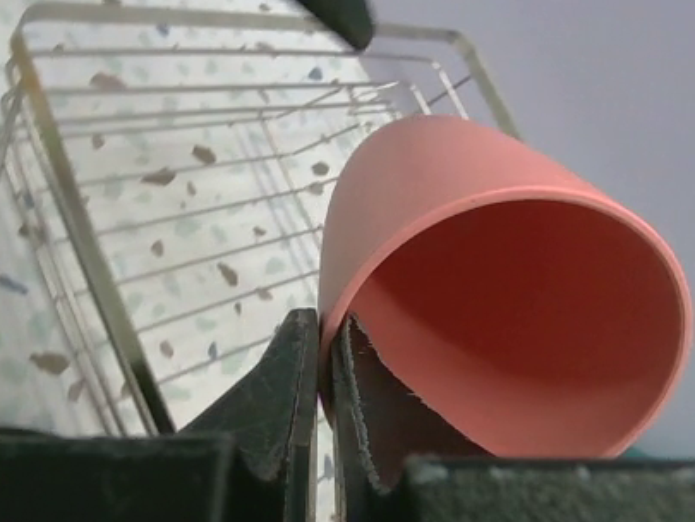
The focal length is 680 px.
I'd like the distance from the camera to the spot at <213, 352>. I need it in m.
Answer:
Around 0.422 m.
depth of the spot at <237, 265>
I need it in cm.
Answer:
Around 46.2 cm.
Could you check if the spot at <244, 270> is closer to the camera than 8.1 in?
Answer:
No.
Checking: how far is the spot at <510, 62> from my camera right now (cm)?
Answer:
It's about 60.2 cm away.
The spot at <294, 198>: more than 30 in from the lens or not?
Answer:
No.
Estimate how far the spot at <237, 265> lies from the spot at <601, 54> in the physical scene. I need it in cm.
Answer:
It comes to 34.3 cm.
